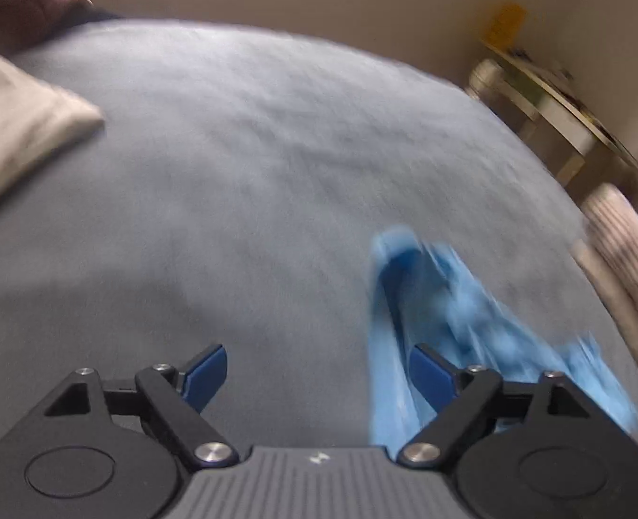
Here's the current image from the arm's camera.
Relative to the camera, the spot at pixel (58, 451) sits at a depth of 0.048 m.
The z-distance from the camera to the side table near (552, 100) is 1.176 m.
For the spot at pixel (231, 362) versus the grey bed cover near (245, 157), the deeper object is the grey bed cover near (245, 157).
